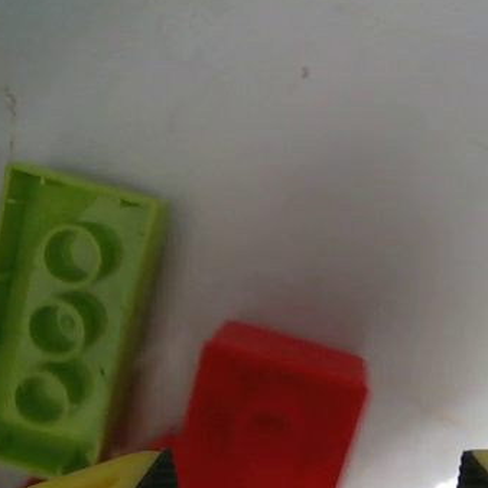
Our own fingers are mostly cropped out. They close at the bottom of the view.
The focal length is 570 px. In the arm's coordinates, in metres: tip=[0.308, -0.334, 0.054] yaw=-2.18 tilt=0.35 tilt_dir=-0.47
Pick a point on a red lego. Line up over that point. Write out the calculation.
Red lego: at (277, 428)
Spot straight below the gripper: (318, 442)
Offset right in the picture ≈ -0.008 m
Offset up in the picture ≈ 0.003 m
Picture right, in the arm's axes = (cos(yaw), sin(yaw)) = (cos(-2.18), sin(-2.18)) = (-0.572, -0.820)
Picture up, in the arm's axes = (-sin(yaw), cos(yaw)) = (0.820, -0.572)
Move = offset right × picture right + offset up × picture up = -0.008 × (-0.572, -0.820) + 0.003 × (0.820, -0.572) = (0.007, 0.005) m
New position = tip + move = (0.308, -0.334) + (0.007, 0.005) = (0.315, -0.329) m
Distance to move = √(0.007² + 0.005²) = 0.009 m
Lined up before the move (within 0.02 m)? 0.009 < 0.02, so yes
